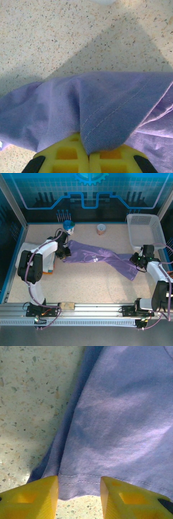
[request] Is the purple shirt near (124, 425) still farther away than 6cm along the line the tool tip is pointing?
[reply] no
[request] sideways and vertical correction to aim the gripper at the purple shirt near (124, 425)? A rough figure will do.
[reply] 4cm right and 3cm up, roughly.
